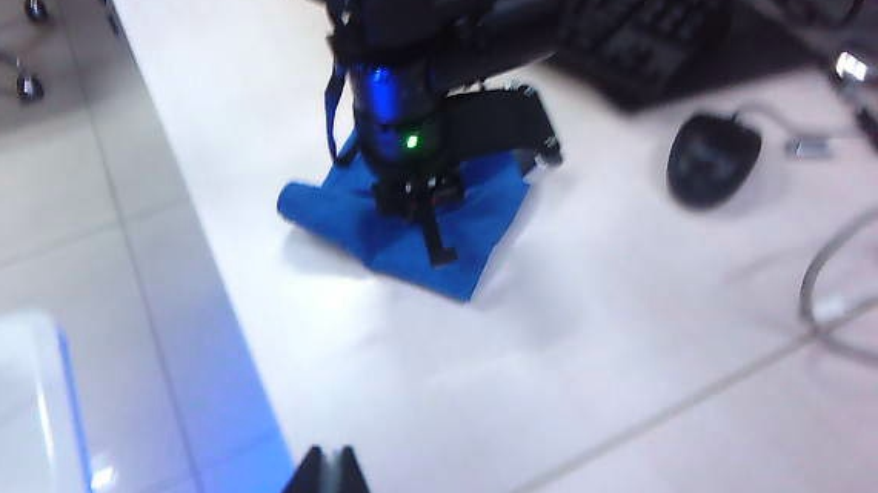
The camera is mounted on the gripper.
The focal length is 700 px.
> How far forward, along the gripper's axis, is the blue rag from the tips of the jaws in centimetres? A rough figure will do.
37
